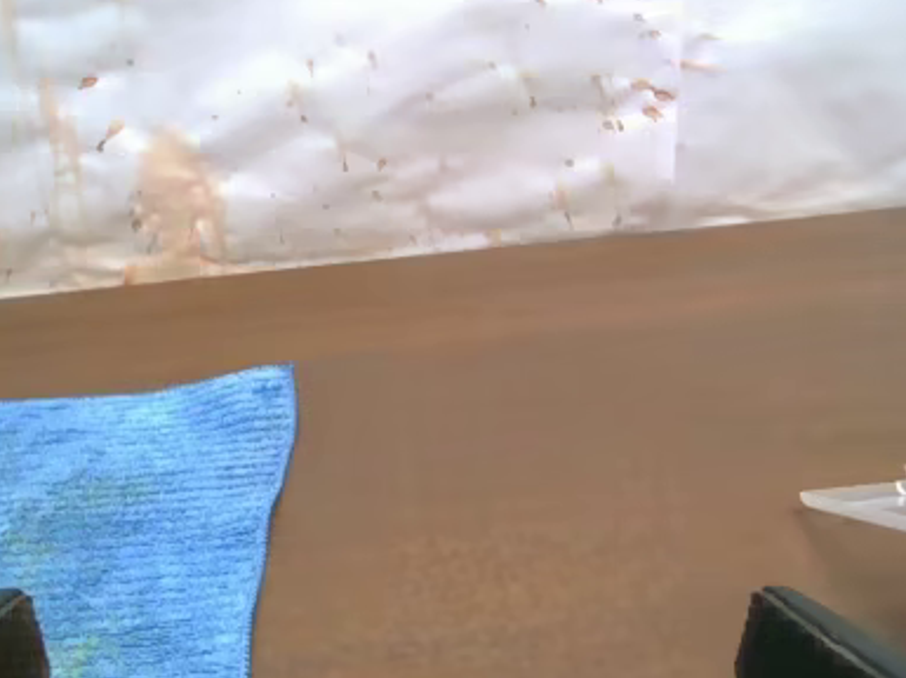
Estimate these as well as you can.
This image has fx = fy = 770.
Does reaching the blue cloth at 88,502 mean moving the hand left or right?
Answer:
Left.
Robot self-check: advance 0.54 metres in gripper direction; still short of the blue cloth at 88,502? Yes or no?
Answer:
No.
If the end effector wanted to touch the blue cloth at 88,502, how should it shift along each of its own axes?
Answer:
Left 0.156 metres, then down 0.161 metres, then forward 0.225 metres.
